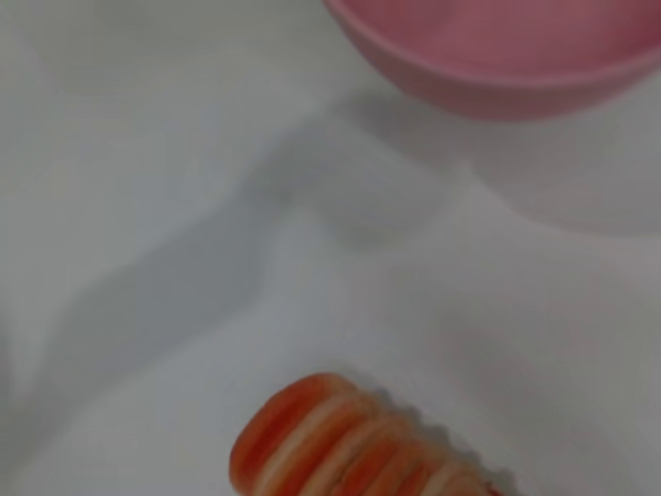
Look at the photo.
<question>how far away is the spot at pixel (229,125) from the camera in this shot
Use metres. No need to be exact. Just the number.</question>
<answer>0.36</answer>
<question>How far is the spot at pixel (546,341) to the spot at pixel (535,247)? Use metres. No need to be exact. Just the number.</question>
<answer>0.04</answer>
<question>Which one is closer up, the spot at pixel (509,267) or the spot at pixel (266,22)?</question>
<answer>spot at pixel (509,267)</answer>
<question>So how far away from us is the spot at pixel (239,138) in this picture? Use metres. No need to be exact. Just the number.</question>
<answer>0.35</answer>
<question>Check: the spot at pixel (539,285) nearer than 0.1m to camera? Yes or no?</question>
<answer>No.</answer>
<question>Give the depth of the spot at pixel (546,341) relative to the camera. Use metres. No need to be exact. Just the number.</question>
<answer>0.25</answer>
